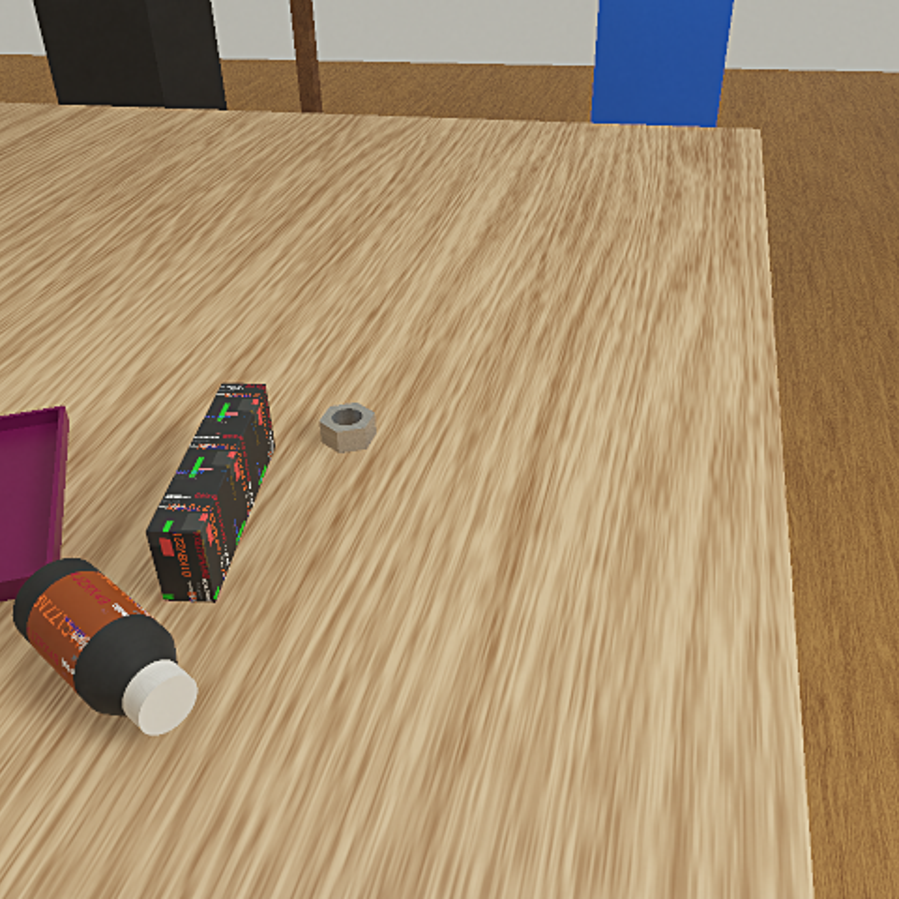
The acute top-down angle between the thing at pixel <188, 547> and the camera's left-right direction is 86°.
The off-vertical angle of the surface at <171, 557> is 0°.
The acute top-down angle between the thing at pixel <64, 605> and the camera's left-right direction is 42°.
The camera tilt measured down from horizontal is 35°.
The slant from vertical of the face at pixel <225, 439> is 90°.
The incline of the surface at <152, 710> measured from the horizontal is 89°.
